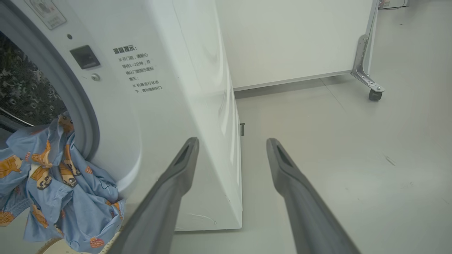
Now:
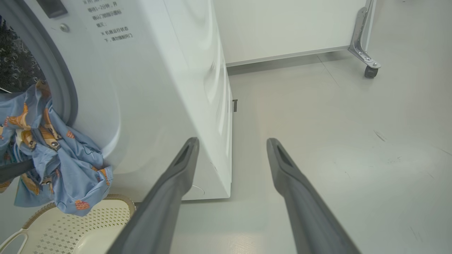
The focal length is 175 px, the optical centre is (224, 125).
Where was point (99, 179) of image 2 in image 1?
[113, 214]
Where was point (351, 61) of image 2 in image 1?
[355, 84]
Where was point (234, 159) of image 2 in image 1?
[244, 186]
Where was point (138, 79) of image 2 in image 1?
[163, 123]
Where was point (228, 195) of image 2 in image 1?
[239, 225]
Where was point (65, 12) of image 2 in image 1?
[97, 64]
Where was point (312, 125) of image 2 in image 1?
[321, 150]
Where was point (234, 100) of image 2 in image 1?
[241, 124]
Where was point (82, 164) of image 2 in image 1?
[97, 199]
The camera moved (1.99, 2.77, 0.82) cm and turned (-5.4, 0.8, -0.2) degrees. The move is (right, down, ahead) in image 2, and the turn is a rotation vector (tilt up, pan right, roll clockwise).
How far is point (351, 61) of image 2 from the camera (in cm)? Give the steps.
Match in image 1: (355, 84)
Lens distortion: small
With the camera's turn undone = (355, 84) rotated by (5.4, -0.8, 0.2) degrees = (355, 67)
Disparity in y = 67 - 61 = 6 px, too small to triangulate
Depth ≈ 75.6 cm
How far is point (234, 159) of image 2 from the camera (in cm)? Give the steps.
Match in image 1: (244, 186)
Lens distortion: small
With the camera's turn undone = (244, 186) rotated by (5.4, -0.8, 0.2) degrees = (241, 168)
Disparity in y = 168 - 159 = 9 px, too small to triangulate
Depth ≈ 52.1 cm
